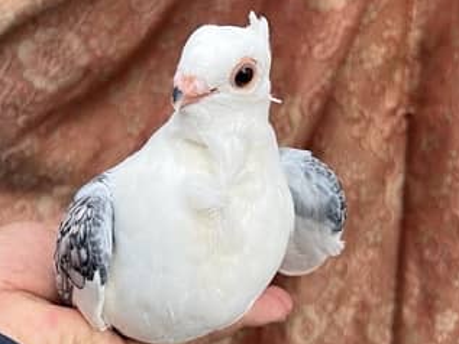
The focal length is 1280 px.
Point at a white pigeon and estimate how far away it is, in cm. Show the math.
Position in the image: (200, 204)
Endpoints: (119, 331), (267, 22)
Apparent size = √((267 - 119)² + (331 - 22)²) = 343 px
Real size ≈ 15.0 cm
Distance from the camera = focal length · real size / apparent size = 1280 · 15.0 / 343 = 56.0 cm
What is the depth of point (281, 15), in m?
0.701
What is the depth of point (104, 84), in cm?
73.3
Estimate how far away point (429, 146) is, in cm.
71.1
